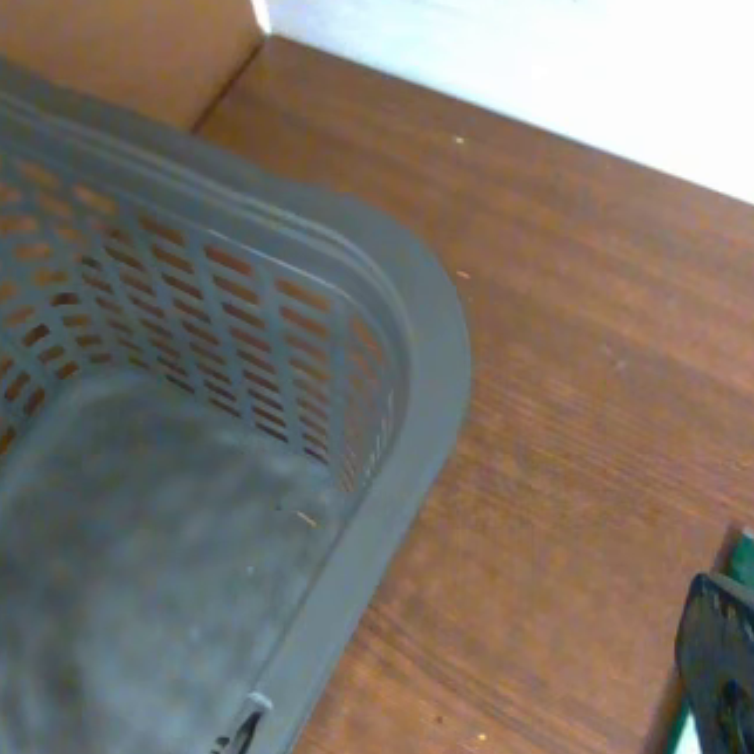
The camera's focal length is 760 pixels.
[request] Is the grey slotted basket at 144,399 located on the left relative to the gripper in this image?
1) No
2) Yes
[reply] 2
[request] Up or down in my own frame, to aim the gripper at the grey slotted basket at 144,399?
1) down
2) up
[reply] 1
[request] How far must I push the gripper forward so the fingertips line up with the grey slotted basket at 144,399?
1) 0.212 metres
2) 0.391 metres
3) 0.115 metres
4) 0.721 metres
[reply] 2
